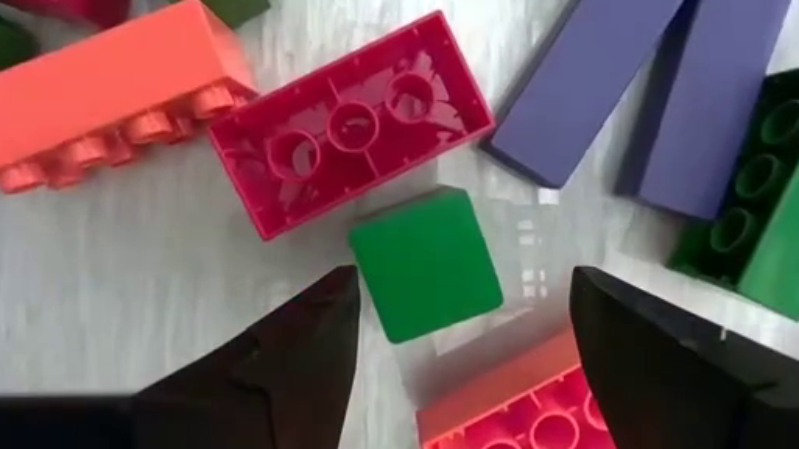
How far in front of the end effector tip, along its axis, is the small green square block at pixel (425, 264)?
1.1cm
